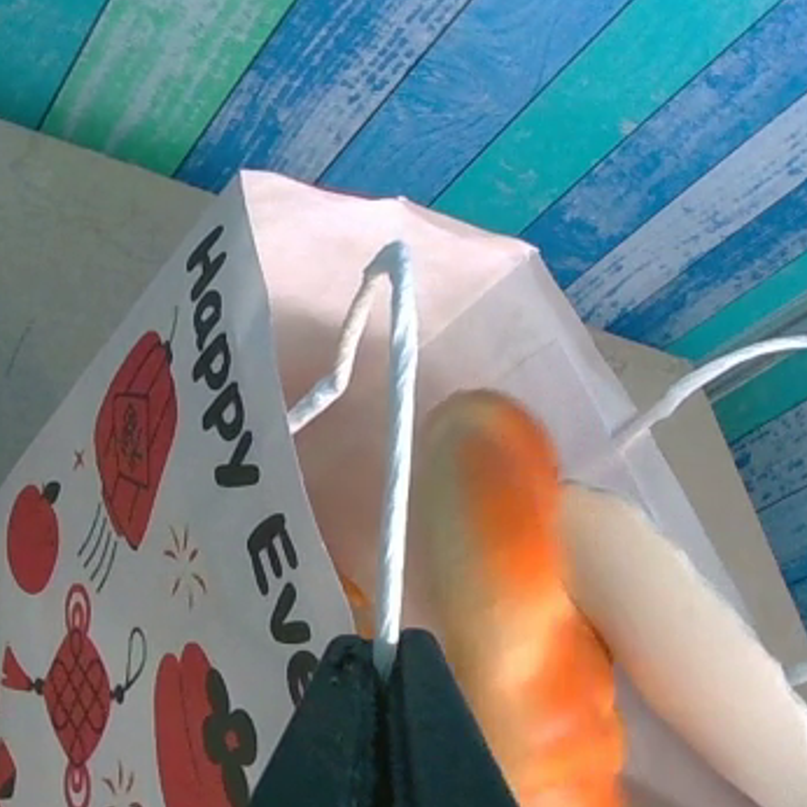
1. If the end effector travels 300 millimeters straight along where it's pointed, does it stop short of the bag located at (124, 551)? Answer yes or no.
No
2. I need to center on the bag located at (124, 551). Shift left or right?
left
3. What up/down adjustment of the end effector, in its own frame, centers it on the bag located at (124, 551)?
85 millimeters down
